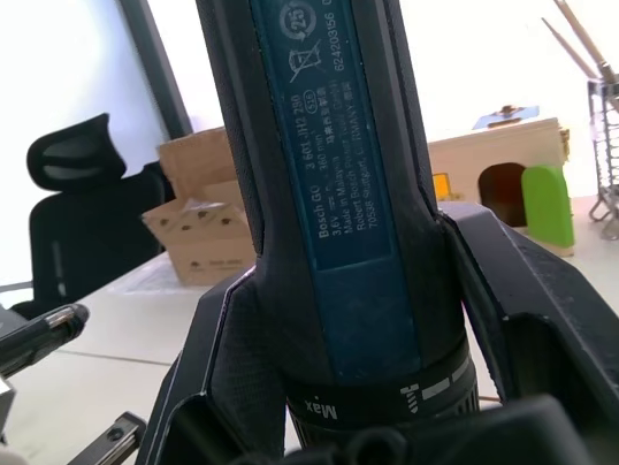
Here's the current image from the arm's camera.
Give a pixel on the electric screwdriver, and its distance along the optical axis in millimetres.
(330, 193), 69 mm
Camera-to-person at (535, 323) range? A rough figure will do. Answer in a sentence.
I'd need a view that shows the person, and this one doesn't.
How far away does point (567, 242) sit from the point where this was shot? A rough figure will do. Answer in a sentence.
I'd say 378 mm.
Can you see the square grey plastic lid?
no
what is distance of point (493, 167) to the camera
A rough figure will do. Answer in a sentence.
I'd estimate 403 mm.
